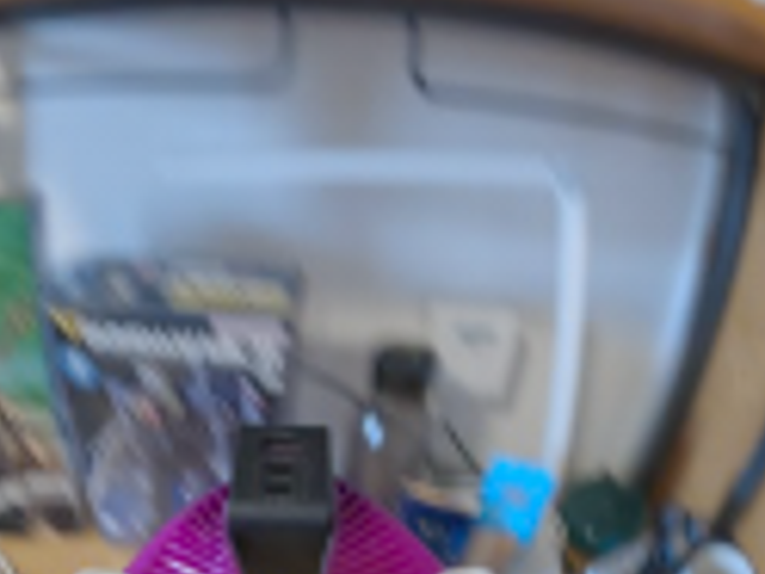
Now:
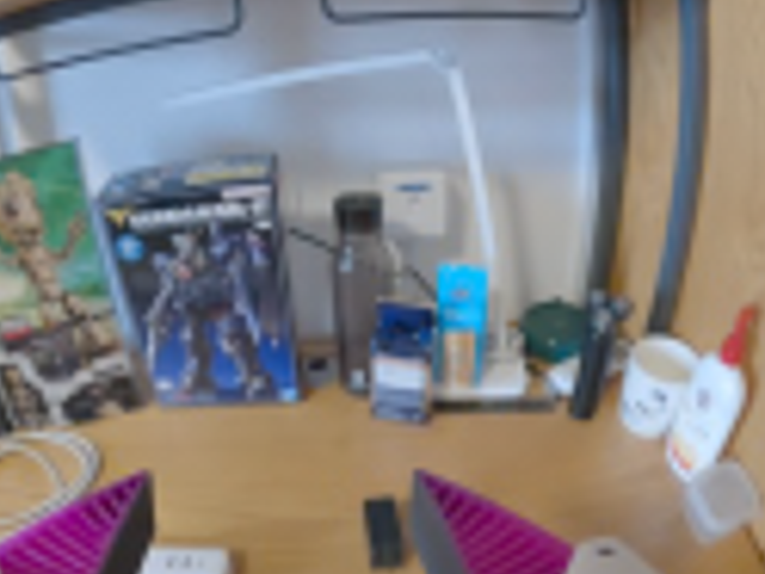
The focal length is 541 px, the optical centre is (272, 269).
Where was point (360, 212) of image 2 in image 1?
[405, 379]
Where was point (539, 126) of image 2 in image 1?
[636, 268]
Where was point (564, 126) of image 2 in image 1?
[663, 271]
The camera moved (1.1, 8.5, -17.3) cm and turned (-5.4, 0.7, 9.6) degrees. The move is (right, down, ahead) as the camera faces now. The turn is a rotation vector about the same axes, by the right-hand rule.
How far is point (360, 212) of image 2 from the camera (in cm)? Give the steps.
Same point in image 1: (405, 379)
Lens distortion: small
Corrected for the turn = (405, 379) rotated by (5.4, -0.7, -9.6) degrees = (408, 304)
Disparity in y = 304 - 212 = 92 px
Pixels from centre = 304 - 269 = 35 px
Depth = (focal length · move down - pixels from centre · move ahead) / disparity = (541 · 8.5 - 35 · (-17.3)) / 92 = (4598.5 - (-605.5)) / 92 = 5204 / 92 = 56.6 cm
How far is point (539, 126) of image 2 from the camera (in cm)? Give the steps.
Same point in image 1: (636, 268)
Lens distortion: too large to triangulate
Estimated depth ≈ 65.9 cm
